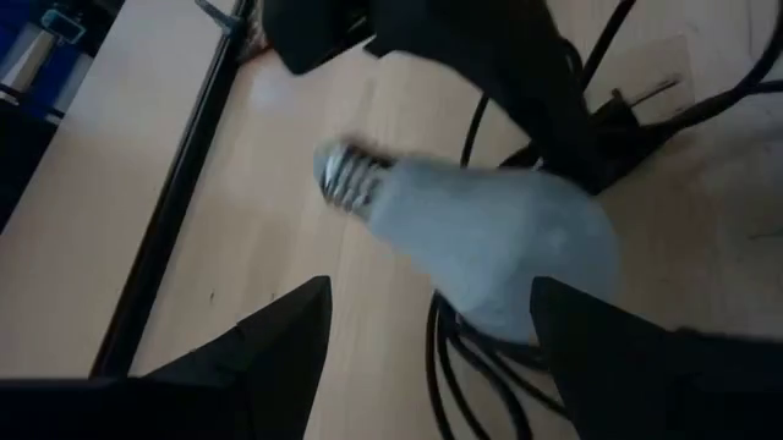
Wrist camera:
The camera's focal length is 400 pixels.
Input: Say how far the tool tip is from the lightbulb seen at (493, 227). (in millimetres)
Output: About 31 mm.
